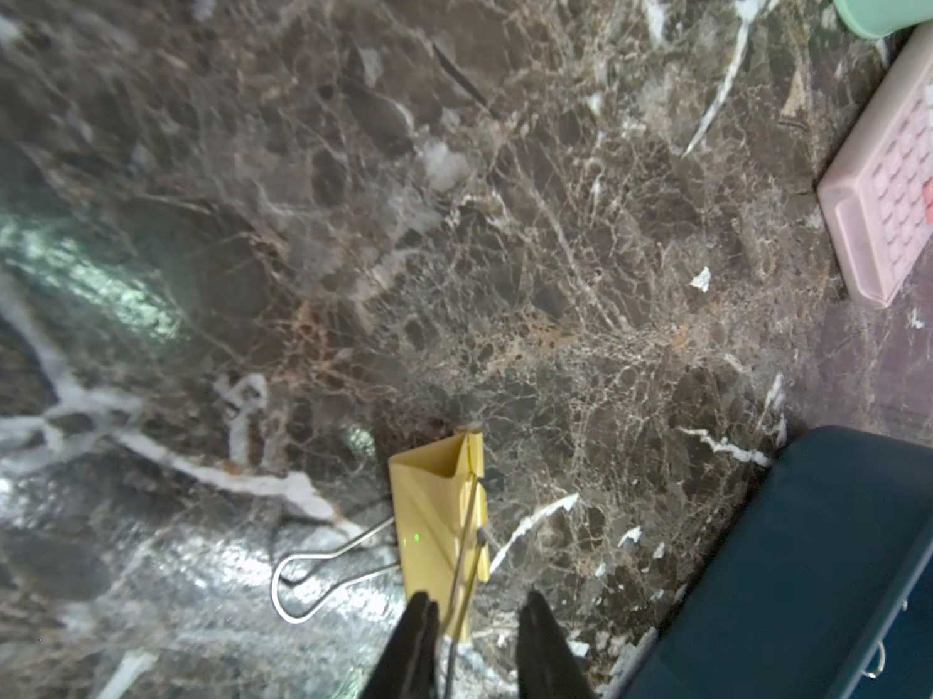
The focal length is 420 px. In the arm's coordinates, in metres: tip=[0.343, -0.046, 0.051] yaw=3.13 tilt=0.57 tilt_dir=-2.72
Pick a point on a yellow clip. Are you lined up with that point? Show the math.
Yellow clip: pixel (435, 472)
Spot straight below the gripper: (449, 574)
Error right in the picture ≈ -0.001 m
Error up in the picture ≈ 0.024 m
Picture right, in the arm's axes = (cos(yaw), sin(yaw)) = (cos(3.13), sin(3.13)) = (-1.000, 0.012)
Picture up, in the arm's axes = (-sin(yaw), cos(yaw)) = (-0.012, -1.000)
Move = error right × picture right + error up × picture up = -0.001 × (-1.000, 0.012) + 0.024 × (-0.012, -1.000) = (0.001, -0.024) m
Target = tip + move = (0.343, -0.046) + (0.001, -0.024) = (0.344, -0.070) m
Distance to move = √(0.001² + (-0.024)²) = 0.024 m
Lined up (within 0.02 m)? 0.024 ≥ 0.02, so no
